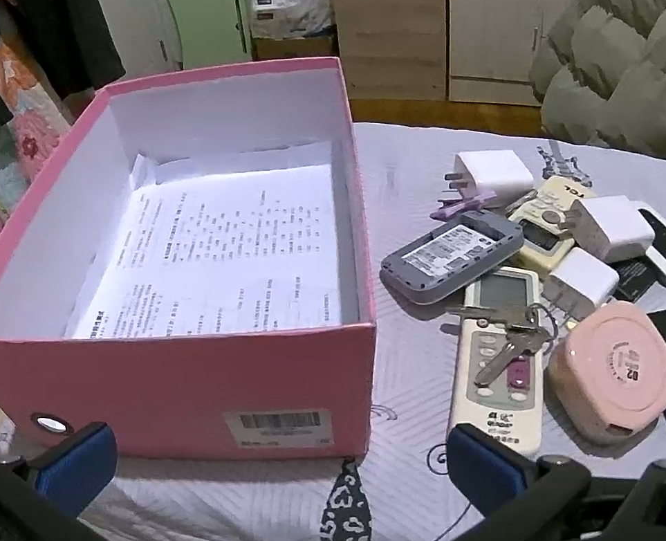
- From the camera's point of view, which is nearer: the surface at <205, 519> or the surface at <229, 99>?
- the surface at <205, 519>
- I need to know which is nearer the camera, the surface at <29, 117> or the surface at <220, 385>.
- the surface at <220, 385>
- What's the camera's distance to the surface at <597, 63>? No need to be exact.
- 93cm
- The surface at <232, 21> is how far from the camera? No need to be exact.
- 219cm
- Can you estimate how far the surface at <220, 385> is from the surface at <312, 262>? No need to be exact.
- 17cm
